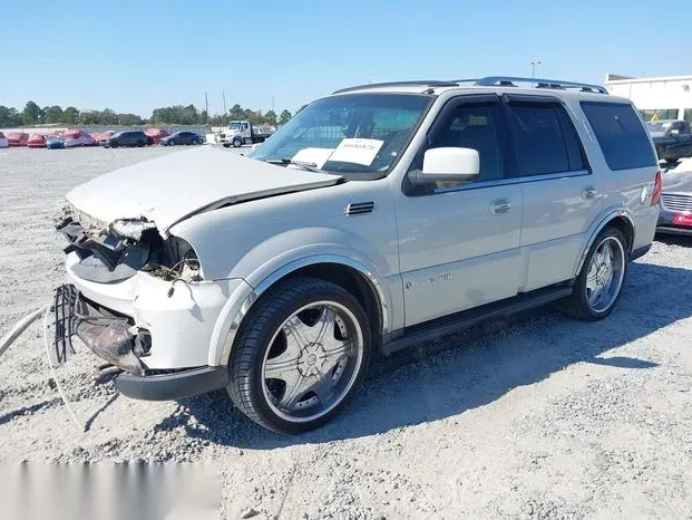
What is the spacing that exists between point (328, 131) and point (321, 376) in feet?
5.97

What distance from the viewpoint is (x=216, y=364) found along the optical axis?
9.38 ft

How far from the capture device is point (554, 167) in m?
4.43

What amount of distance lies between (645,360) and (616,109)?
237cm

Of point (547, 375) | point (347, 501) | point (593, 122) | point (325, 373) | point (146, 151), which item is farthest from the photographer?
point (146, 151)

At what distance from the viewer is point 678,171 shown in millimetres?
9306

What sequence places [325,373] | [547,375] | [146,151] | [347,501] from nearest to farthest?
[347,501], [325,373], [547,375], [146,151]

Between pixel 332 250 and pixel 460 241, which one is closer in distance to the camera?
pixel 332 250

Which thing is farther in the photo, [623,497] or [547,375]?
[547,375]

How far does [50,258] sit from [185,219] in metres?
5.09

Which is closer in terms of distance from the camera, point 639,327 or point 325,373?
point 325,373

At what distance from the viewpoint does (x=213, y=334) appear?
280cm

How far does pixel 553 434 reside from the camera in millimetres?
3293

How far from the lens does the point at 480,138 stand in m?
3.99

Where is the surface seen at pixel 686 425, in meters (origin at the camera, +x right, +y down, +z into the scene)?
(2.06, 1.00, 3.41)

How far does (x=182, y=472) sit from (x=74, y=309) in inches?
48.0

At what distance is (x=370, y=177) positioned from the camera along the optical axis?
11.2ft

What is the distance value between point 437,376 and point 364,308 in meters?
0.89

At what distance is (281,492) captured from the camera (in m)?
2.77

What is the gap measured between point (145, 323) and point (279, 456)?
103 centimetres

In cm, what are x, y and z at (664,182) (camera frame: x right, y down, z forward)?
(504, -123, 891)

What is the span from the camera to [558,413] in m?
3.52

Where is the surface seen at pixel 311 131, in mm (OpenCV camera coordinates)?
(-263, -978, 4269)
